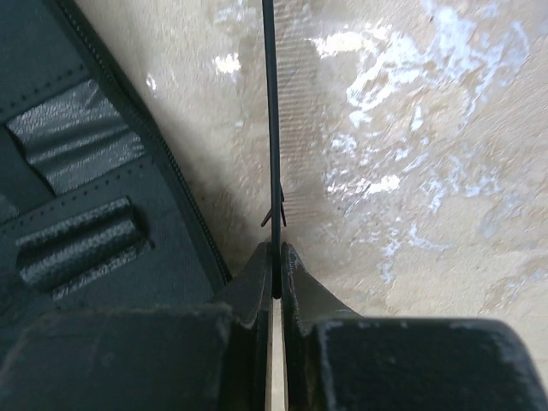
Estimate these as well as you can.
From this vantage point, how far off is point (223,260)?
Point (223,260) sits about 15.5 cm away.
What is the distance between the camera and point (412,134)?
Its depth is about 13.5 cm.
How far does point (497,85) lie from the point of view of this shot?
I'd say 12.8 cm.
Distance of point (425,208) from camera < 7 cm? Yes or no?
no
Is point (227,168) out past 20 cm from the camera? Yes or no?
no
